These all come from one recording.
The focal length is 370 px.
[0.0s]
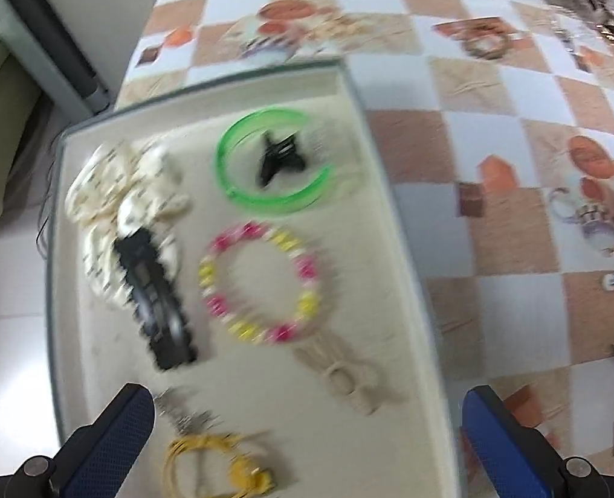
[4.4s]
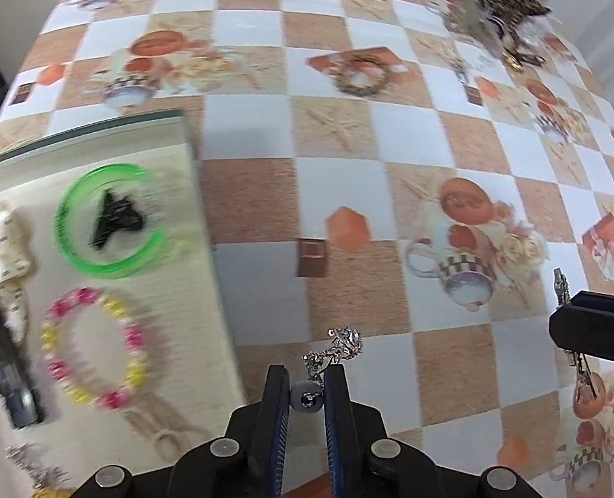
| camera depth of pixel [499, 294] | 25 centimeters |
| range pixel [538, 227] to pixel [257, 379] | 27 centimeters |
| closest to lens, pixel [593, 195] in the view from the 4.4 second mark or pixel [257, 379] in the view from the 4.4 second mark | pixel [257, 379] in the view from the 4.4 second mark |
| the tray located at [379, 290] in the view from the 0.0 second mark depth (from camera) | 21 centimeters |
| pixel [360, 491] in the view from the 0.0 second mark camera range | 17 centimeters |
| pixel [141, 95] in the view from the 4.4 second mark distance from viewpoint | 26 centimeters |
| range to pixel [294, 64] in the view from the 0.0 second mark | 23 centimeters |
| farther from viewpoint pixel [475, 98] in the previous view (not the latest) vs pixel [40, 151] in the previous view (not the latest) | pixel [40, 151] in the previous view (not the latest) |
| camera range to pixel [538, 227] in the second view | 29 centimeters |
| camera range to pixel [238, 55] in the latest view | 29 centimeters |
